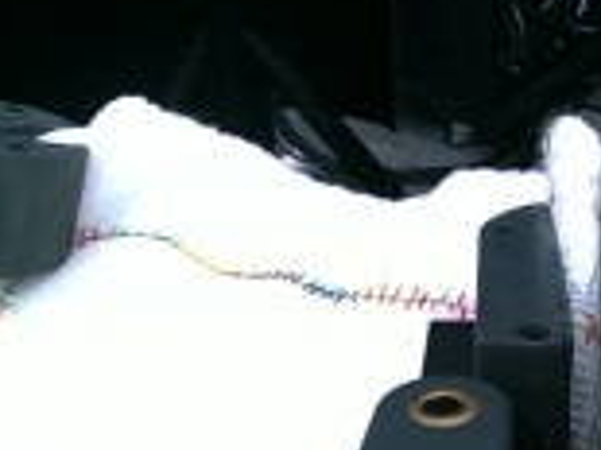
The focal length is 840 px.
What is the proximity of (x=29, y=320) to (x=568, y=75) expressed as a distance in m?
1.711

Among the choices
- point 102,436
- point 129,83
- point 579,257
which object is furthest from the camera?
point 129,83

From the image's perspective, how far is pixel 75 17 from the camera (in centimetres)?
138.5

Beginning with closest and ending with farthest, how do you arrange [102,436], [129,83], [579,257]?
[579,257], [102,436], [129,83]

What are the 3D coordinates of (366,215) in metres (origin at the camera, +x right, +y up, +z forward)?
(0.012, 0.002, 0.153)

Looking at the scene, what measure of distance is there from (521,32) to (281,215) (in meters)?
1.579

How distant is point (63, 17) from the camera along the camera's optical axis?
1.371 metres

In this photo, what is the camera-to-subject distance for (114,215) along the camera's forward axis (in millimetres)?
166

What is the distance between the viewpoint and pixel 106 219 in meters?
0.166

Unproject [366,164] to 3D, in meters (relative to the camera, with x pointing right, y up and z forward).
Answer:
(0.121, 0.105, 1.500)

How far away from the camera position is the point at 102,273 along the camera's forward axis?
162mm

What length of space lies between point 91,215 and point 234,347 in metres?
0.038

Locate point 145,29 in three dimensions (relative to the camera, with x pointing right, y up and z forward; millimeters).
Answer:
(-240, 319, 1482)

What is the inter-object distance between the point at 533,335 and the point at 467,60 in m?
1.547

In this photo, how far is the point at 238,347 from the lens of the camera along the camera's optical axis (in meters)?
0.150

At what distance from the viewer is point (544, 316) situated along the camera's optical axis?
80 mm

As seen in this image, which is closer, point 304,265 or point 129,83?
point 304,265

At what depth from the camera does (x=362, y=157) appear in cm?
149.2

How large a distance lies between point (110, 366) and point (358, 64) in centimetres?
162.0

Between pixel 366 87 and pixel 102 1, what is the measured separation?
562 millimetres

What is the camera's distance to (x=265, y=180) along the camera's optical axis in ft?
0.538

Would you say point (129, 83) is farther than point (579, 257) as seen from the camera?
Yes
